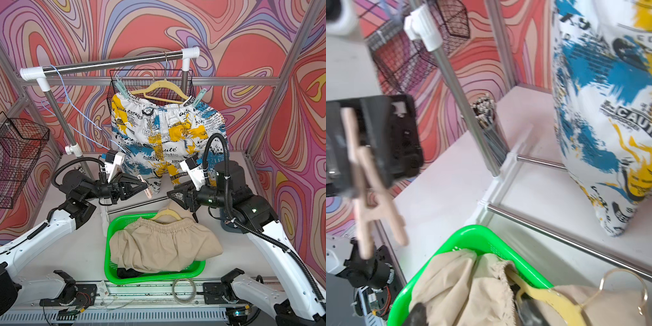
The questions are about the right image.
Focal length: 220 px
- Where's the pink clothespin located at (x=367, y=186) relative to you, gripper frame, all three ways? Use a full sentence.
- In the end effector's own frame, reaching the pink clothespin located at (x=367, y=186) takes a move of 6.1 centimetres left, 3.5 centimetres up and 4.8 centimetres forward.
